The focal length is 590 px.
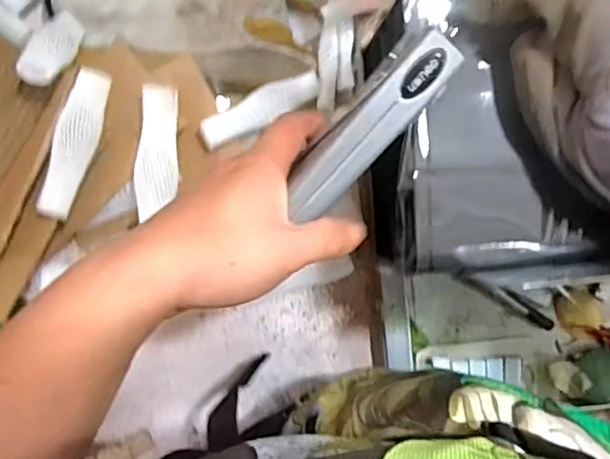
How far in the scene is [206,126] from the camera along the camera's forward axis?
15.19 inches

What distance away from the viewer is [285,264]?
10.45 inches

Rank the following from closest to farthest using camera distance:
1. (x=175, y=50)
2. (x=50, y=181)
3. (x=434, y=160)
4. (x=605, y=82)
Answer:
(x=605, y=82) → (x=434, y=160) → (x=50, y=181) → (x=175, y=50)

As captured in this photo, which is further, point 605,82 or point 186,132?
point 186,132

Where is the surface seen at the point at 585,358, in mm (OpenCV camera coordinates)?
(214, 98, 453)

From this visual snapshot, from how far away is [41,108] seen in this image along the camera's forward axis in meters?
0.37

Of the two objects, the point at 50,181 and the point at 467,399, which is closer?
the point at 467,399

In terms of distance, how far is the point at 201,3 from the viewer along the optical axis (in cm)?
40.6

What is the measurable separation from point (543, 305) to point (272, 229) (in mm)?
282

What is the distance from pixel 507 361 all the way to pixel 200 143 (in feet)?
0.92

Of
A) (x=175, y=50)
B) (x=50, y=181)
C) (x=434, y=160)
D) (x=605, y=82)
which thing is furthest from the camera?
(x=175, y=50)

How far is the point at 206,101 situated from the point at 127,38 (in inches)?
2.71

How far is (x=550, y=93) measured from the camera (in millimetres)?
267

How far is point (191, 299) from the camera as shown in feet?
0.83

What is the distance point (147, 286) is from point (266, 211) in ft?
0.20

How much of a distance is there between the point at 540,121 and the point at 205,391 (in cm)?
30.0

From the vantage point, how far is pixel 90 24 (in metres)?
0.40

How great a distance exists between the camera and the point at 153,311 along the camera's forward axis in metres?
0.25

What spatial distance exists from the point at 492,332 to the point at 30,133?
13.83 inches

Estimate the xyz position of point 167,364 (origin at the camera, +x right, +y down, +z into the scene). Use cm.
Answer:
(-10.1, 9.9, 43.5)

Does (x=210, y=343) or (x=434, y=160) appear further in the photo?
(x=210, y=343)

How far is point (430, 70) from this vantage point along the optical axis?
263 millimetres

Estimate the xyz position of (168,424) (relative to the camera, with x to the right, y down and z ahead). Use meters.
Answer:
(-0.100, 0.143, 0.434)
